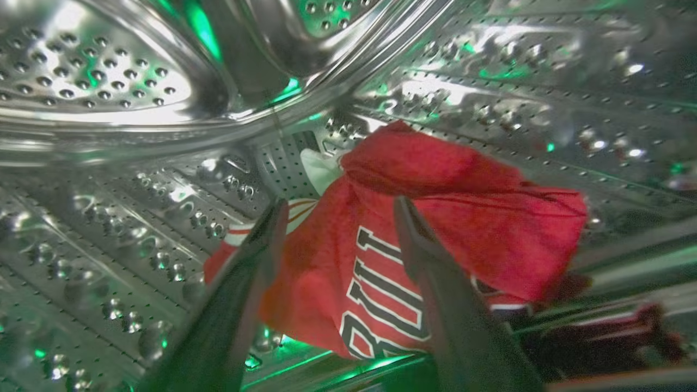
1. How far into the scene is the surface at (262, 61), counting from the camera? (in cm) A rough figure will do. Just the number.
27
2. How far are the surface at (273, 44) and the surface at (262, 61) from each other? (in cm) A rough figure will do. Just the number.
2
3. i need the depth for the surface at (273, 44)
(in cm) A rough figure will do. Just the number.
26
